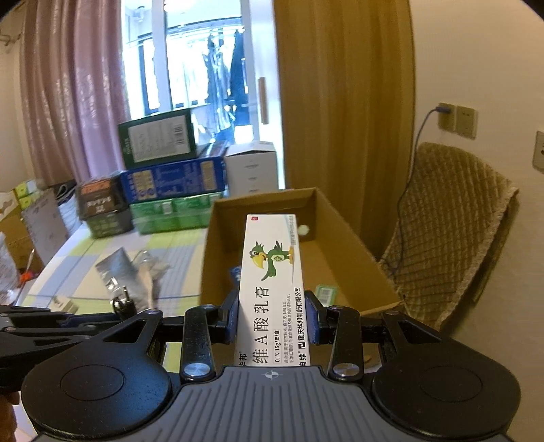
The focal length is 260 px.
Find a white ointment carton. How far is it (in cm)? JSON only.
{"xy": [272, 289], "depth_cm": 13.7}
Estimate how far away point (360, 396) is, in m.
0.05
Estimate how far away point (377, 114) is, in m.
0.76
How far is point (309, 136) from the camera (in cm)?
77.7
